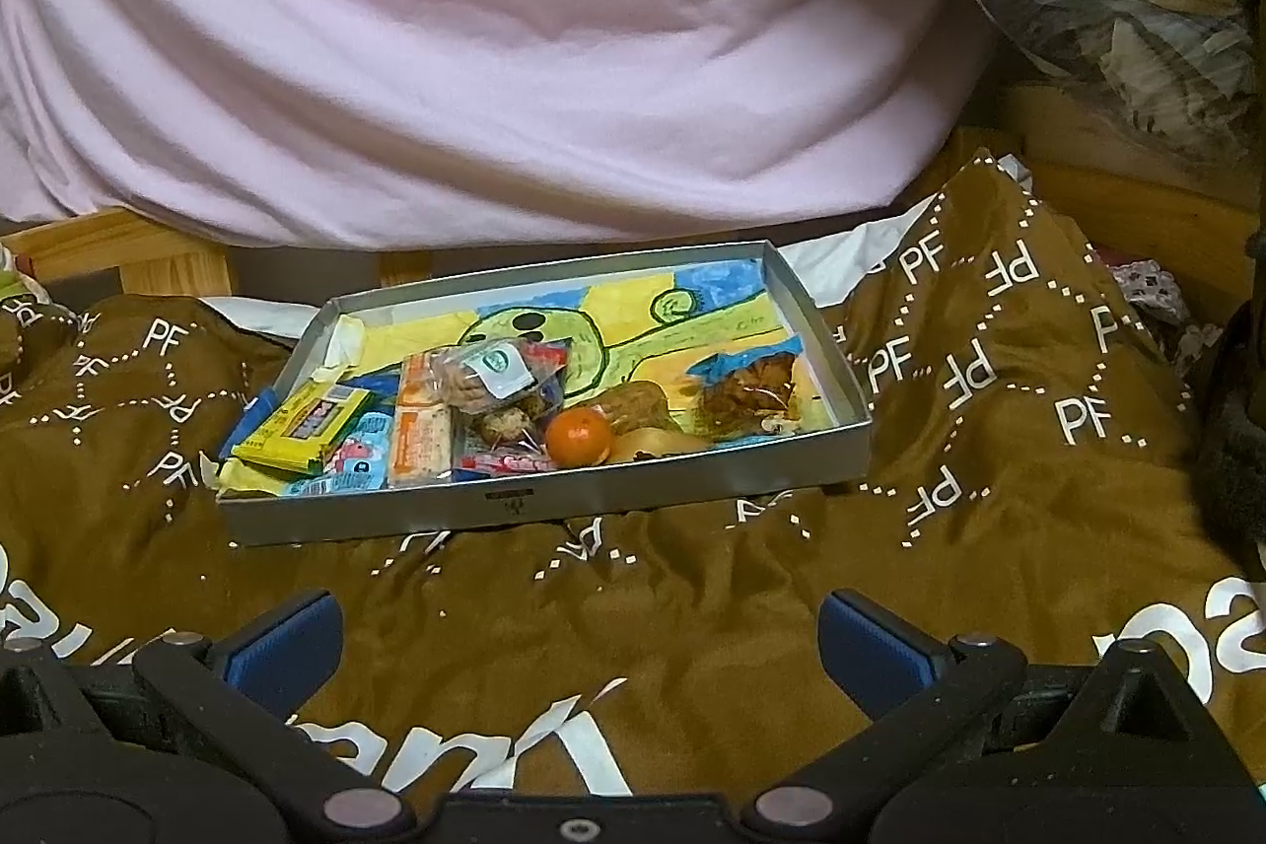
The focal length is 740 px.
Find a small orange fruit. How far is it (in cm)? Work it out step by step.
Position in the image: (579, 439)
Opposite edges: (544, 440), (614, 434)
Apparent size = √((614 − 544)² + (440 − 434)²) = 70 px
True size ≈ 3.5 cm
Distance from the camera = focal length × true size / apparent size = 740 × 3.5 / 70 = 37.0 cm
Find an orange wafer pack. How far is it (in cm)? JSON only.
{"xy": [423, 442], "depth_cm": 39.6}
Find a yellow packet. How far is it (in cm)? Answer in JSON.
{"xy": [295, 429], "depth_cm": 42.1}
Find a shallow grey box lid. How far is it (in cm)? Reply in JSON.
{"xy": [532, 504], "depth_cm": 36.5}
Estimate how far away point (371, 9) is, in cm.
52.8
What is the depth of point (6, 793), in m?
0.042
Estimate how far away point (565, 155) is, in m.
0.545
